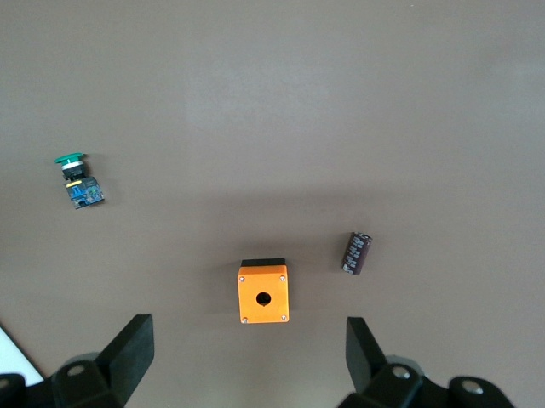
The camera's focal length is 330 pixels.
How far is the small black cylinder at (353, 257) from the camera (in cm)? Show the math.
Real size ≈ 6.5 cm
Endpoints: (348, 272), (363, 233)
Apparent size = sqrt((363 - 348)^2 + (272 - 233)^2) = 42 px
Distance from the camera = focal length * real size / apparent size = 330 * 6.5 / 42 = 51.1 cm
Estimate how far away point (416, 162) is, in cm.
50.9
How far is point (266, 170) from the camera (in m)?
0.51
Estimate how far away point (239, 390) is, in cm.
59.2
